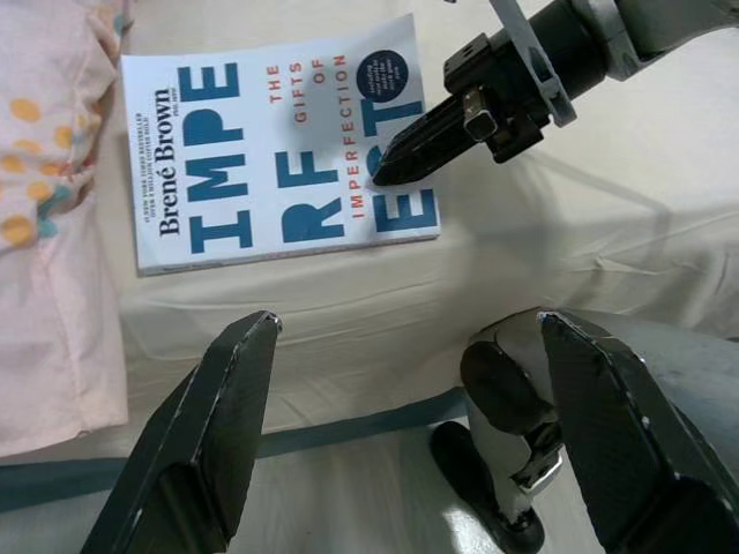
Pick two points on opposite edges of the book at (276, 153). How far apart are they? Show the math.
Real size ~ 15.1 cm
Edges: (263, 48), (290, 254)
Apparent size = sqrt((290 - 263)**2 + (254 - 48)**2) = 208 px
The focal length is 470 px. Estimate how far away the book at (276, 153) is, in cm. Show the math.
Distance = focal length * real size / apparent size = 470 * 15.1 / 208 = 34.1 cm
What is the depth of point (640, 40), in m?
0.219
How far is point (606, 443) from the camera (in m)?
0.079
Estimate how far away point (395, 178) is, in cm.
31.3
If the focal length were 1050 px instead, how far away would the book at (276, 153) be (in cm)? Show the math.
Distance = focal length * real size / apparent size = 1050 * 15.1 / 208 = 76.2 cm
